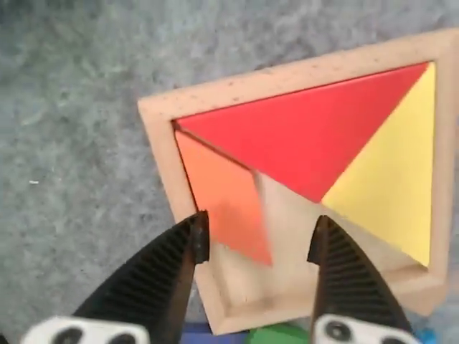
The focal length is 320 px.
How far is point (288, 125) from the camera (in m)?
0.14
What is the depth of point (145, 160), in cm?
14.4
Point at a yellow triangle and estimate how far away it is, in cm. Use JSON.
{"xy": [381, 193], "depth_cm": 15.4}
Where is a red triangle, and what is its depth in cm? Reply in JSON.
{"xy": [302, 136], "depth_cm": 14.0}
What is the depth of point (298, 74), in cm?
13.0
